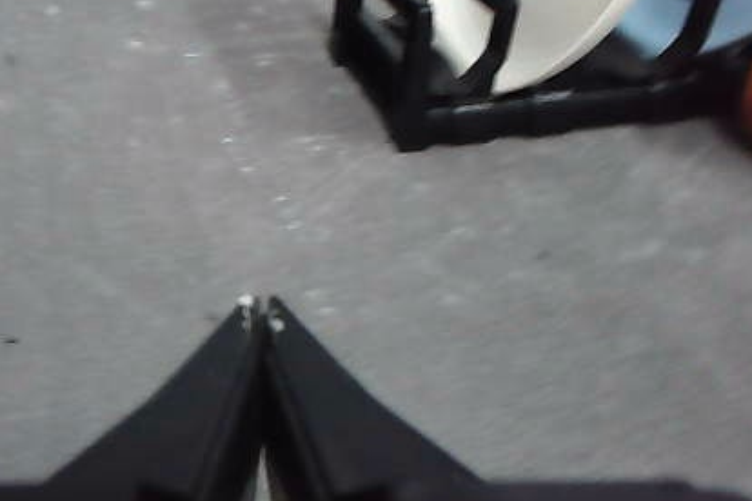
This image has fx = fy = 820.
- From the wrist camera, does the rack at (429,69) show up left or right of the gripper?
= right
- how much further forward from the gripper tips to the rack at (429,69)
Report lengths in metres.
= 0.312
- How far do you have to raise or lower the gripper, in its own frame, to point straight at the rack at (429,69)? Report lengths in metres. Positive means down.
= 0.037
